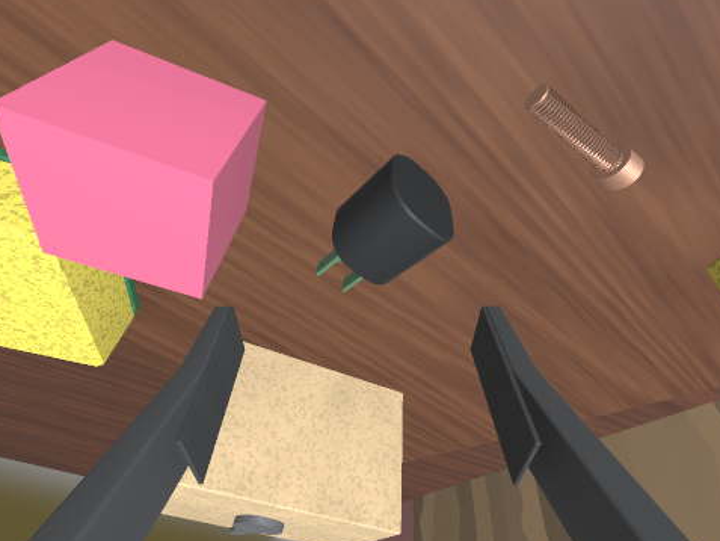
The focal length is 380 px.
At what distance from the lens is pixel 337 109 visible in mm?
123

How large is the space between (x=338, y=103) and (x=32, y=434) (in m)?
0.507

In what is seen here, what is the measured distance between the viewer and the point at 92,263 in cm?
11.5

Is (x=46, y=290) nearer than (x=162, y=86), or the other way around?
(x=162, y=86)

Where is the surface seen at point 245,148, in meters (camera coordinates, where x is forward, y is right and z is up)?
(0.114, -0.035, 0.037)

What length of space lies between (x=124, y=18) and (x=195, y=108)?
36 mm

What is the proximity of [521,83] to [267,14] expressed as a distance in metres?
0.076

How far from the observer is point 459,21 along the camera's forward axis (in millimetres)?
103

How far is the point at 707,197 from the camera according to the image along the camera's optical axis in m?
0.134

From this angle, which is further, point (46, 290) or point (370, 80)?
point (46, 290)

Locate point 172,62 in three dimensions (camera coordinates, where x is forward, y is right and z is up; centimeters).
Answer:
(11.7, -5.9, 6.5)

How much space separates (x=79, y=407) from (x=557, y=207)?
40.6cm

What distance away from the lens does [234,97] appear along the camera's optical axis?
117 mm

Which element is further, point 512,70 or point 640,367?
point 640,367

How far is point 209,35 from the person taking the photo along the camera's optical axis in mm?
111

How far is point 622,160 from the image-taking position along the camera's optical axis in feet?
0.385

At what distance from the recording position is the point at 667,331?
187 millimetres
